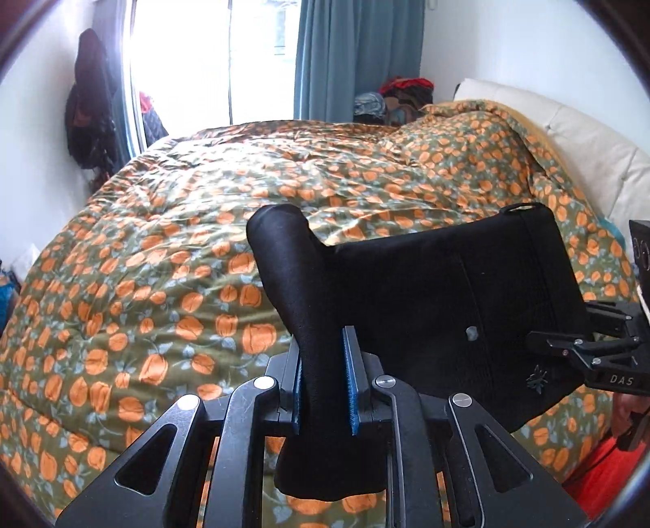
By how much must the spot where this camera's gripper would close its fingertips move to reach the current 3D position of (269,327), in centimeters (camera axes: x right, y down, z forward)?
(-7.1, 4.5, 19.9)

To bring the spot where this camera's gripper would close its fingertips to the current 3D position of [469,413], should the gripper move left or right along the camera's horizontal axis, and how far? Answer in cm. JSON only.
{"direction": "right", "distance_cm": 4.2}

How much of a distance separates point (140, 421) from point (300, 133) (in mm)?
1306

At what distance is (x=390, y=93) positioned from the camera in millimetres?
1791

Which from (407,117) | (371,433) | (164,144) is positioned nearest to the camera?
(371,433)

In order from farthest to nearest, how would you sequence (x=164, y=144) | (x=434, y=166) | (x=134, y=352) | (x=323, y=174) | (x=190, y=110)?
(x=190, y=110) → (x=164, y=144) → (x=434, y=166) → (x=323, y=174) → (x=134, y=352)

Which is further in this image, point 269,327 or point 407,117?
point 407,117

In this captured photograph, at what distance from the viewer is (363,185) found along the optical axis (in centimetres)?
71.8

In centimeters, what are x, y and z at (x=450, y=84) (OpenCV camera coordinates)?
(102.2, -147.2, 139.8)

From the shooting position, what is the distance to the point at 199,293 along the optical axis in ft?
1.17

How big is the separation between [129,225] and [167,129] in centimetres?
295.3

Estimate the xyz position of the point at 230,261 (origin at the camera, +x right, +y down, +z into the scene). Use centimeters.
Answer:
(-15.7, -1.3, 40.9)

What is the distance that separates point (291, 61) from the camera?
1732 mm

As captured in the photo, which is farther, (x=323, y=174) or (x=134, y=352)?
(x=323, y=174)

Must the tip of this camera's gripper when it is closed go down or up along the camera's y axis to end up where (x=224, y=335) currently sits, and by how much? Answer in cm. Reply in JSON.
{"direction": "down", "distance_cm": 5.4}

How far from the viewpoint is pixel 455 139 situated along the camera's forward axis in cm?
83.4

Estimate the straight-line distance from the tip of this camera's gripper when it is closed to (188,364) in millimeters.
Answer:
234

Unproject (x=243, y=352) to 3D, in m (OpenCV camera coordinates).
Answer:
(-0.100, 0.105, 0.295)

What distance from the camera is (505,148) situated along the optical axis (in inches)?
27.64

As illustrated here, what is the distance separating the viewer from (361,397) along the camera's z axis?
0.231ft

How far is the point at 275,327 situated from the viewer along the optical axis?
332 mm

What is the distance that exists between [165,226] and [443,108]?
4.857 ft

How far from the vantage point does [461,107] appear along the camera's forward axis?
948 mm

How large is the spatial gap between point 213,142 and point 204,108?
5.650 ft

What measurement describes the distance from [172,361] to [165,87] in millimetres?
3327

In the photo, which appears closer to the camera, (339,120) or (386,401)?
(386,401)

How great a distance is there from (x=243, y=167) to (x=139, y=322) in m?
0.62
